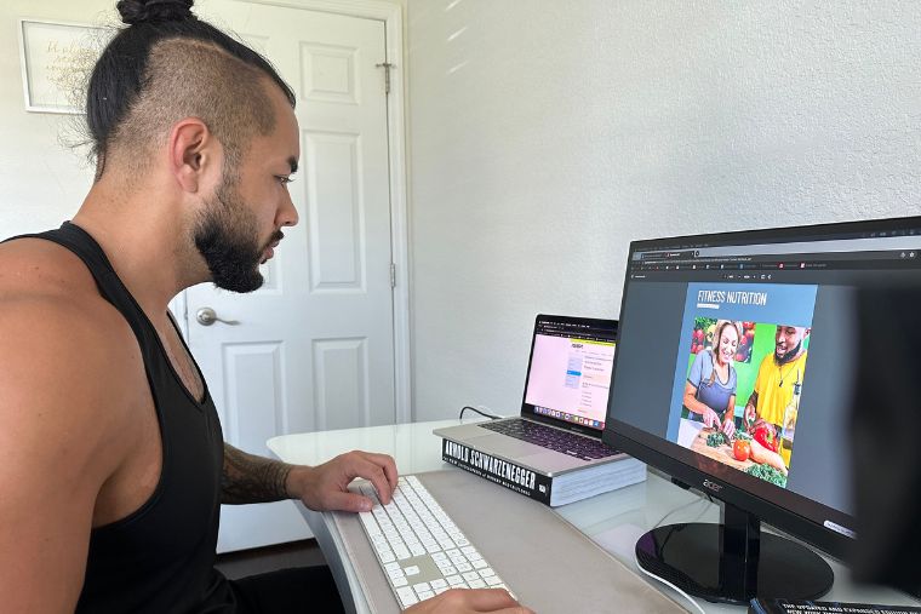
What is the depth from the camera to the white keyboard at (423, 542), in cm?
73.2
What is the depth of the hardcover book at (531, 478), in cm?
93.8
